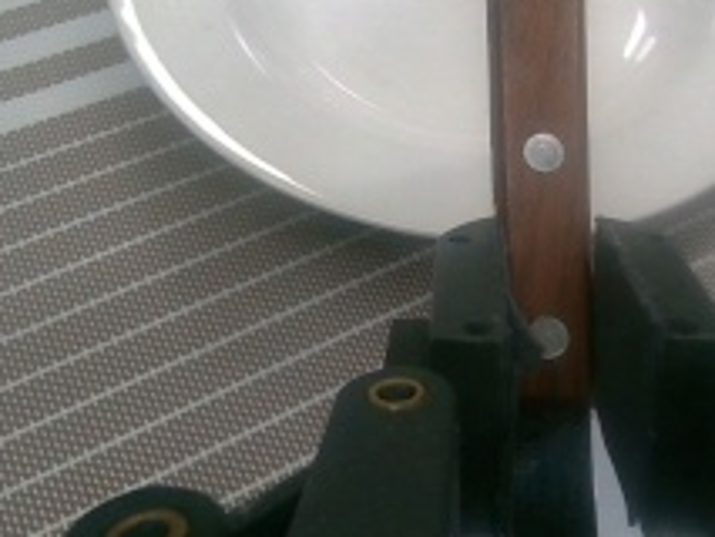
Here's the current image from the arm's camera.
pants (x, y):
no pants in view
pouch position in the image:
no pouch in view
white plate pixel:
(317, 21)
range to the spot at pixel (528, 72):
101 mm
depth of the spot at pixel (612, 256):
92 mm
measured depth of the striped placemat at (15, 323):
211 mm
